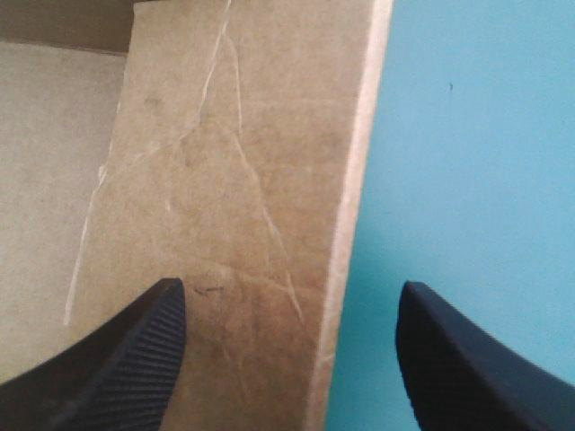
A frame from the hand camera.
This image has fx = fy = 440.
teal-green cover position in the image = (x=467, y=135)
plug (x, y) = Not visible.
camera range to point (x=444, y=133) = 21 centimetres.
